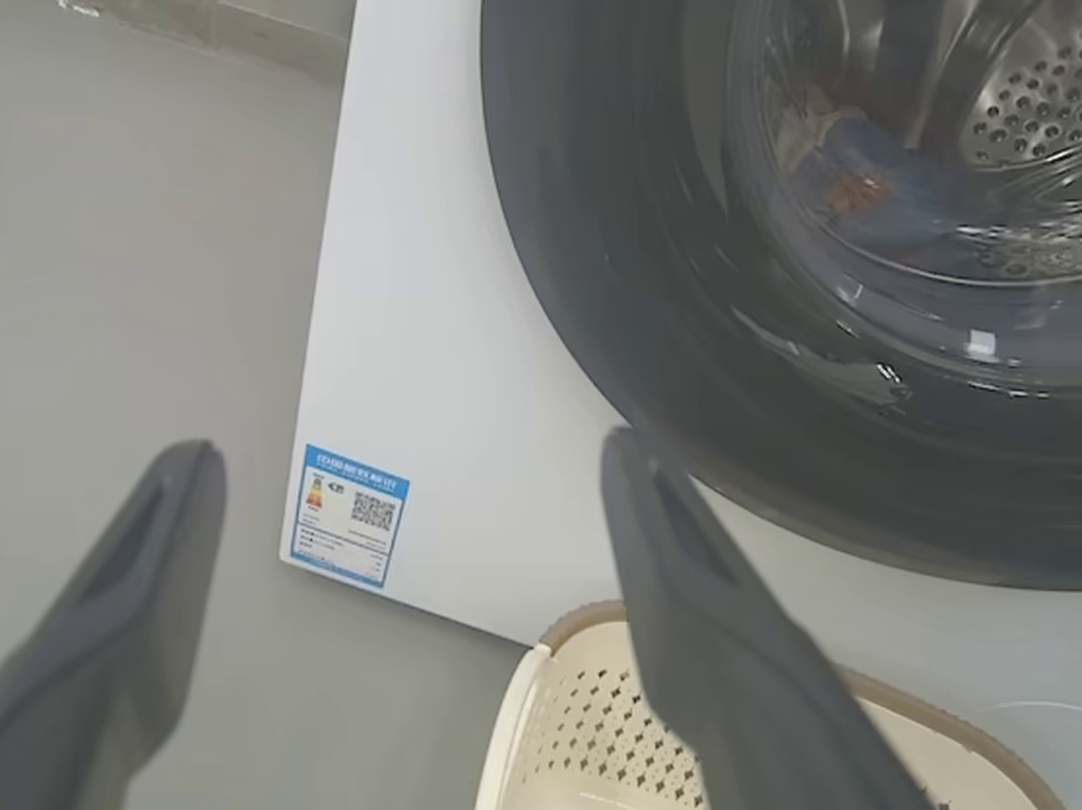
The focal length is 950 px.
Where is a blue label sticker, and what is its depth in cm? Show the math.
Location: (350, 498)
Opposite edges: (297, 503), (396, 531)
Size in the image = sqrt((396 - 297)**2 + (531 - 503)**2) = 103 px
True size ~ 6.2 cm
Distance = focal length * true size / size in the image = 950 * 6.2 / 103 = 57.2 cm
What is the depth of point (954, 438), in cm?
39.5
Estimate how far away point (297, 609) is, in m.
0.586
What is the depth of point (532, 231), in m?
0.394
